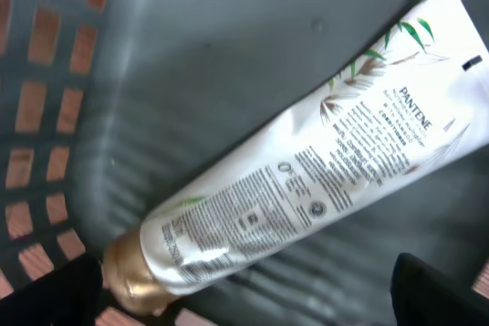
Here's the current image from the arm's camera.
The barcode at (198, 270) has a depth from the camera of six inches.
